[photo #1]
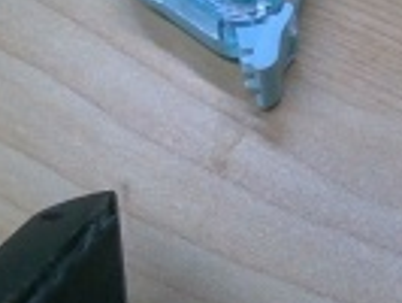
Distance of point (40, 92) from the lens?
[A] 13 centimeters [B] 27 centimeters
[A] 13 centimeters
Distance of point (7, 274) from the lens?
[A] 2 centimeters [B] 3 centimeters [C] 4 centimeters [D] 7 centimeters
[D] 7 centimeters
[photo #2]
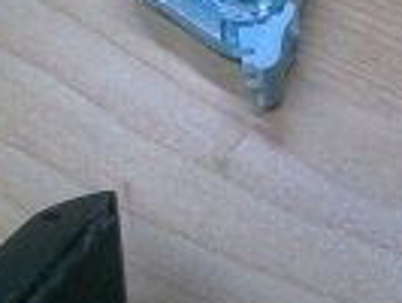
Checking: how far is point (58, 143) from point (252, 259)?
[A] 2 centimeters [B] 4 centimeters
[B] 4 centimeters
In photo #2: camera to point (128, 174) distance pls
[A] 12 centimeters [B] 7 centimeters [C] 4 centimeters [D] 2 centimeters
[A] 12 centimeters
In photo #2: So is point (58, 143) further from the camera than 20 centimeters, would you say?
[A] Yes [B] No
[B] No
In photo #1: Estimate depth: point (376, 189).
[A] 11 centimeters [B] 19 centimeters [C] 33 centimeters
[A] 11 centimeters
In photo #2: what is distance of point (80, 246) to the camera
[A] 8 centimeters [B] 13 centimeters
[A] 8 centimeters
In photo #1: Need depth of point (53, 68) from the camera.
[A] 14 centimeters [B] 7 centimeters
[A] 14 centimeters
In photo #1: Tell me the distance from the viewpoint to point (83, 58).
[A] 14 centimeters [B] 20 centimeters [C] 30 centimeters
[A] 14 centimeters
